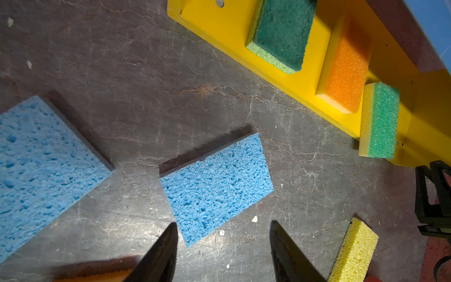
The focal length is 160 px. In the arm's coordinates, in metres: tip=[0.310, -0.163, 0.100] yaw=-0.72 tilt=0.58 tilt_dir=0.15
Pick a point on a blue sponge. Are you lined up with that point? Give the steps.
Blue sponge: pixel (216, 185)
Where the gripper would land: (193, 190)
Gap right in the image ~ 0.026 m
Gap up in the image ~ 0.002 m
Image right, in the arm's axes = (cos(yaw), sin(yaw)) = (cos(-0.72), sin(-0.72)) = (0.752, -0.659)
Image up, in the arm's axes = (-sin(yaw), cos(yaw)) = (0.659, 0.752)
Move = gap right * image right + gap up * image up = 0.026 * (0.752, -0.659) + 0.002 * (0.659, 0.752) = (0.021, -0.016) m
Target = tip + move = (0.310, -0.163) + (0.021, -0.016) = (0.331, -0.179) m
Distance to move = sqrt(0.021**2 + (-0.016)**2) = 0.026 m
Lined up (within 0.02 m)? 0.026 >= 0.02, so no
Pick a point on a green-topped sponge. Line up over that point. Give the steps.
Green-topped sponge: pixel (381, 96)
Where the gripper would land: (193, 190)
Gap right in the image ~ 0.310 m
Gap up in the image ~ 0.114 m
Image right, in the arm's axes = (cos(yaw), sin(yaw)) = (cos(-0.72), sin(-0.72)) = (0.752, -0.659)
Image up, in the arm's axes = (-sin(yaw), cos(yaw)) = (0.659, 0.752)
Move = gap right * image right + gap up * image up = 0.310 * (0.752, -0.659) + 0.114 * (0.659, 0.752) = (0.308, -0.119) m
Target = tip + move = (0.310, -0.163) + (0.308, -0.119) = (0.618, -0.282) m
Distance to move = sqrt(0.308**2 + (-0.119)**2) = 0.330 m
Lined up to begin with (within 0.02 m)? 0.330 >= 0.02, so no
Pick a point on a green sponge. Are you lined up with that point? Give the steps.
Green sponge: pixel (279, 32)
Where the gripper would land: (193, 190)
Gap right in the image ~ 0.093 m
Gap up in the image ~ 0.160 m
Image right, in the arm's axes = (cos(yaw), sin(yaw)) = (cos(-0.72), sin(-0.72)) = (0.752, -0.659)
Image up, in the arm's axes = (-sin(yaw), cos(yaw)) = (0.659, 0.752)
Move = gap right * image right + gap up * image up = 0.093 * (0.752, -0.659) + 0.160 * (0.659, 0.752) = (0.175, 0.059) m
Target = tip + move = (0.310, -0.163) + (0.175, 0.059) = (0.485, -0.104) m
Distance to move = sqrt(0.175**2 + 0.059**2) = 0.185 m
Lined up (within 0.02 m)? 0.185 >= 0.02, so no
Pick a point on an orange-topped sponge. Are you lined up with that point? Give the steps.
Orange-topped sponge: pixel (348, 54)
Where the gripper would land: (193, 190)
Gap right in the image ~ 0.215 m
Gap up in the image ~ 0.160 m
Image right, in the arm's axes = (cos(yaw), sin(yaw)) = (cos(-0.72), sin(-0.72)) = (0.752, -0.659)
Image up, in the arm's axes = (-sin(yaw), cos(yaw)) = (0.659, 0.752)
Move = gap right * image right + gap up * image up = 0.215 * (0.752, -0.659) + 0.160 * (0.659, 0.752) = (0.267, -0.021) m
Target = tip + move = (0.310, -0.163) + (0.267, -0.021) = (0.577, -0.184) m
Distance to move = sqrt(0.267**2 + (-0.021)**2) = 0.268 m
Lined up (within 0.02 m)? 0.268 >= 0.02, so no
